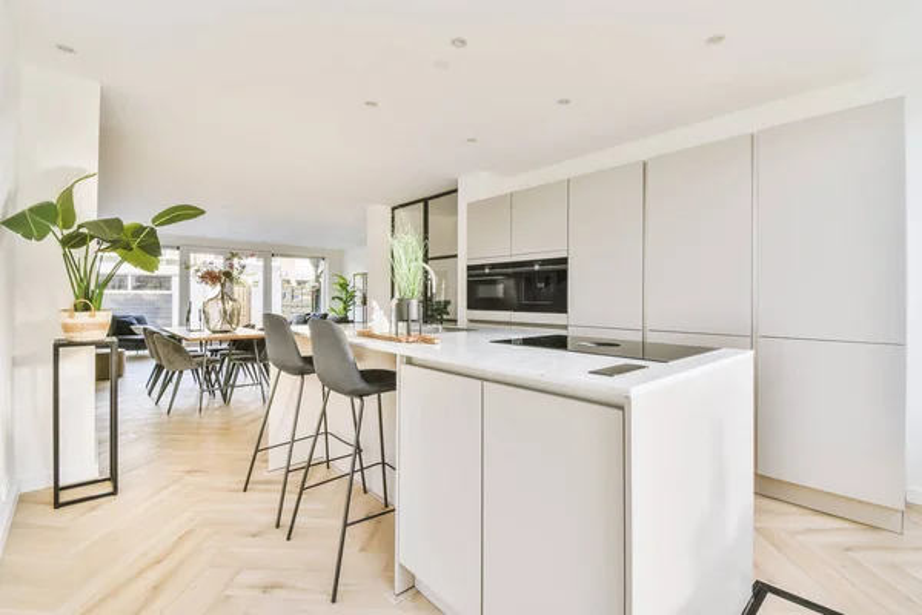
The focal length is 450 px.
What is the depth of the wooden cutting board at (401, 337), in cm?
184.5
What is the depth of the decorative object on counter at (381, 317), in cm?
218.9
